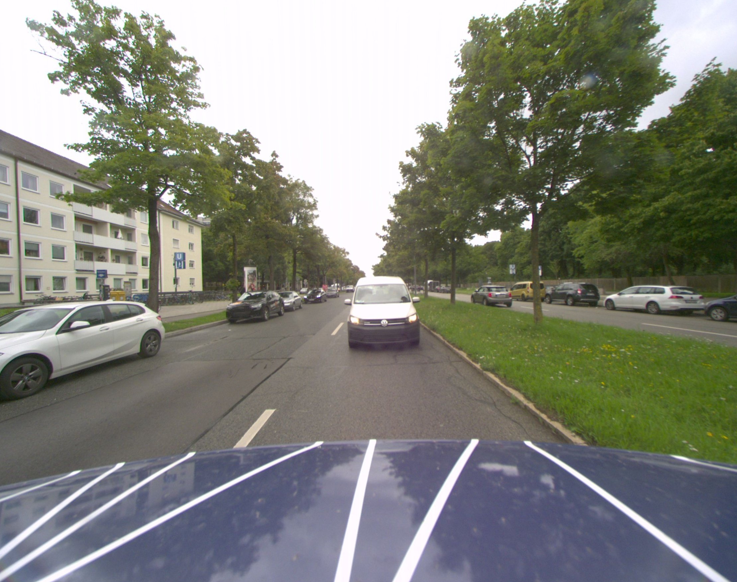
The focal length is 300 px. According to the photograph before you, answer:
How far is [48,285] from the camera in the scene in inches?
1094

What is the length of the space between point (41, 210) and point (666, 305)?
4575cm

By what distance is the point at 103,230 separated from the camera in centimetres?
3418

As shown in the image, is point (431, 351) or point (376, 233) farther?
point (376, 233)

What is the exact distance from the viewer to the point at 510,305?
18.1 metres

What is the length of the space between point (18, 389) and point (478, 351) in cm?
778

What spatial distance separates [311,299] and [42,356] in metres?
25.3

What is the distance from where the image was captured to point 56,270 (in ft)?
93.3

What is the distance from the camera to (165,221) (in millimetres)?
43713

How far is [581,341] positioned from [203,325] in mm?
14258

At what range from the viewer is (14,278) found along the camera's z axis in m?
25.2

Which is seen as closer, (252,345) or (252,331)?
(252,345)

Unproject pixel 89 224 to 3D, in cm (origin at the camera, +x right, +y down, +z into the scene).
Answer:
(-3029, -726, 3325)

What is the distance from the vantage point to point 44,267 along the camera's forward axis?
27391 mm

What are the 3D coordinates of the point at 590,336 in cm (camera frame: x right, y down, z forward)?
(557, 112, 747)

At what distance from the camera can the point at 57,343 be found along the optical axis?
17.8 feet

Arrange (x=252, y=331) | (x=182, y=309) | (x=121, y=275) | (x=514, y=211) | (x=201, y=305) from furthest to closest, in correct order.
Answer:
(x=121, y=275), (x=201, y=305), (x=182, y=309), (x=252, y=331), (x=514, y=211)

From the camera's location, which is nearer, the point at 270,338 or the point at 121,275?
the point at 270,338

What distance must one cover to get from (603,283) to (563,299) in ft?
99.2

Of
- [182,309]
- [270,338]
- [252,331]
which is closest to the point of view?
[270,338]

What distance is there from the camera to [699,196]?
654 inches

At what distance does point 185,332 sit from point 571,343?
12959mm

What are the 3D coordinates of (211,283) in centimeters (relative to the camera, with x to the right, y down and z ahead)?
(-3706, -171, 7204)
